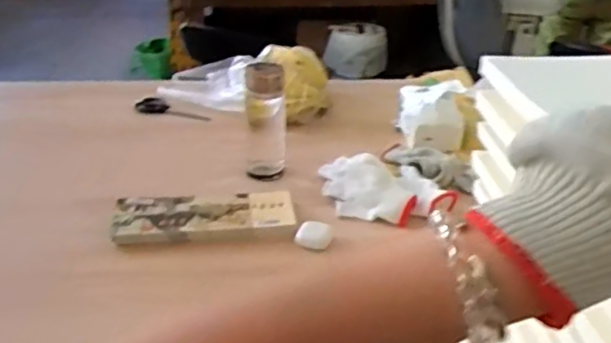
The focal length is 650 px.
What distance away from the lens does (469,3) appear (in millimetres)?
1532

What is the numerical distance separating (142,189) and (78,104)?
344 millimetres

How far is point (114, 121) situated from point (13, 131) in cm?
22.3

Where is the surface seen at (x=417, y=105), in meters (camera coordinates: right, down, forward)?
(0.204, -0.120, 1.179)

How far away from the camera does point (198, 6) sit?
2.710m

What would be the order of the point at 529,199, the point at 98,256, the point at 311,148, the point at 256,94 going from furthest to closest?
the point at 311,148
the point at 256,94
the point at 98,256
the point at 529,199

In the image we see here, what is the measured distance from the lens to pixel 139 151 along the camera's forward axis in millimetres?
1166

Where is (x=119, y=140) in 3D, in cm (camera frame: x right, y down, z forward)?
(-34.3, -5.7, 119.7)

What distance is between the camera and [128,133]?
4.021ft

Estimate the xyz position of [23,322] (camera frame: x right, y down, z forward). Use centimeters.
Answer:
(-39.4, 21.0, 90.3)

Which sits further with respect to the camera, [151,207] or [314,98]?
[314,98]

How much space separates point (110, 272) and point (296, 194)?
0.322 m

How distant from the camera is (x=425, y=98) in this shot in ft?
3.850

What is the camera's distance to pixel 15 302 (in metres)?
0.897

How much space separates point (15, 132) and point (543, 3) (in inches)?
46.85

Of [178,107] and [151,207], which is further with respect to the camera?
[178,107]

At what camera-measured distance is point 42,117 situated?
1298mm

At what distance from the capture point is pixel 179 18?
263.0 cm

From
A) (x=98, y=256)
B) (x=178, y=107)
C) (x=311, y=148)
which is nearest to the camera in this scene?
(x=98, y=256)

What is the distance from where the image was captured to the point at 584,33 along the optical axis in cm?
251.4

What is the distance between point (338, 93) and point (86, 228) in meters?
0.615

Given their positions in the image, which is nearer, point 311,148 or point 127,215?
point 127,215

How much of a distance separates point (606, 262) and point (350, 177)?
753 millimetres
